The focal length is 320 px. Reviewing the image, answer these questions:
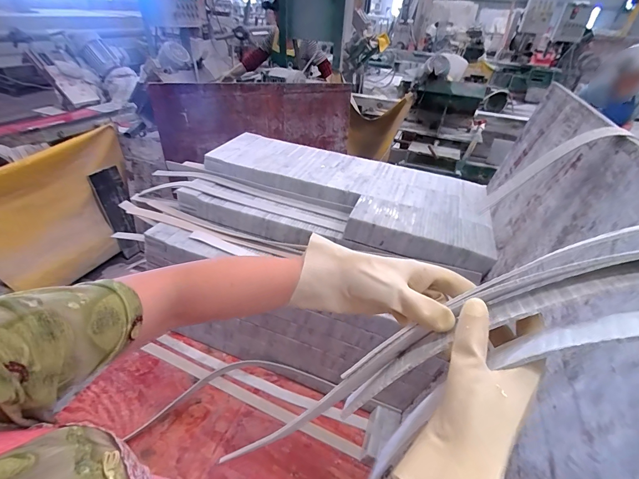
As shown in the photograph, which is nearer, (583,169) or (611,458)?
(611,458)

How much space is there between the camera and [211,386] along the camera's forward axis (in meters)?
1.090

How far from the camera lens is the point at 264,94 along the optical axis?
1622 millimetres

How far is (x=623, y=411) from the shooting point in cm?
32.7

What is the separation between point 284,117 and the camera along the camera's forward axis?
166.3 centimetres

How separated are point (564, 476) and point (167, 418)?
1.045m

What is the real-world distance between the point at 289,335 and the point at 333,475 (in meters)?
0.413

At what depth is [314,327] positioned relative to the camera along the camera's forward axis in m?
0.933

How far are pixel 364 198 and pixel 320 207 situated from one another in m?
0.154

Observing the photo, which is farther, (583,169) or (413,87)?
(413,87)

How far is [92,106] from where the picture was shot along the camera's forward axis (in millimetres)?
1854

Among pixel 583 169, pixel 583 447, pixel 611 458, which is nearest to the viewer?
pixel 611 458

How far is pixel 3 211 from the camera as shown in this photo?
4.517 feet

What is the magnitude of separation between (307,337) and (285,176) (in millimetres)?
533

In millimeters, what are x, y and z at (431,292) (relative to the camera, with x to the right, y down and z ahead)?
(130, 62, 367)

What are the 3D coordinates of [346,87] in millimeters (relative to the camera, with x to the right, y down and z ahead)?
(149, -842, 1760)

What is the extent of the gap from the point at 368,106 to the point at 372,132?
52.6 centimetres

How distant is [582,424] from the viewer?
0.364m

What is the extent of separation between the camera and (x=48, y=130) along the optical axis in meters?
1.492

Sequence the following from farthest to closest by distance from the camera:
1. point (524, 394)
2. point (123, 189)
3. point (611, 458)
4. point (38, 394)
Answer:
point (123, 189) → point (611, 458) → point (524, 394) → point (38, 394)

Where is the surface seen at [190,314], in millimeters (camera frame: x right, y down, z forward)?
(-134, 77, 329)

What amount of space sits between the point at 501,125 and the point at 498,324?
8.095ft

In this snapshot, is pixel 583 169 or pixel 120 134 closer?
pixel 583 169
